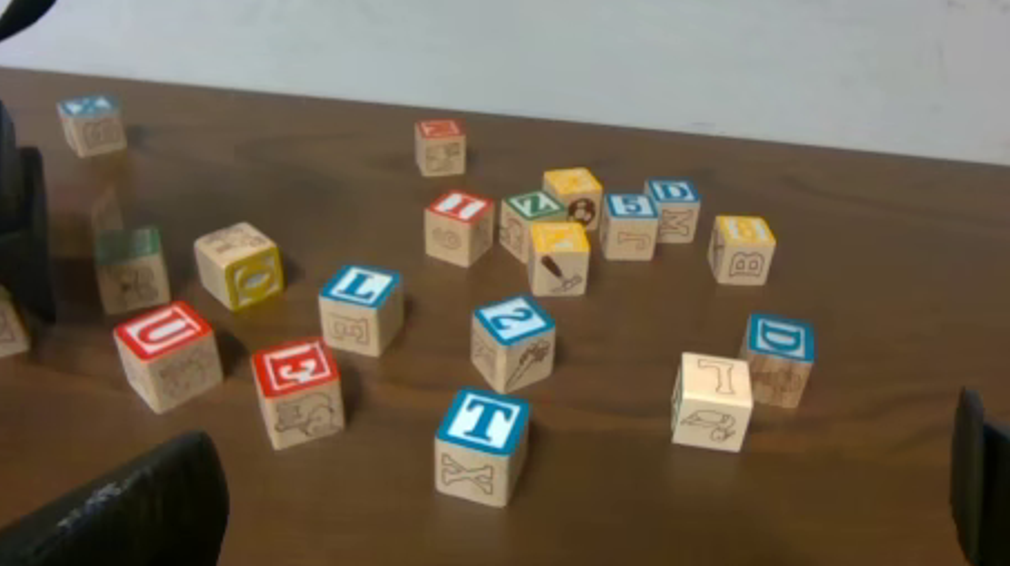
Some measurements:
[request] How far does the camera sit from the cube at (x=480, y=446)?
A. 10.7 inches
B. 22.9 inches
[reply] A
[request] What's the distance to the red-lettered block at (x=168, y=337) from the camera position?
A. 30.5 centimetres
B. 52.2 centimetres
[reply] A
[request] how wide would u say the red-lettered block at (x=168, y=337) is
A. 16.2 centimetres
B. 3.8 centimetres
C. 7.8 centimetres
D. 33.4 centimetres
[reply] B
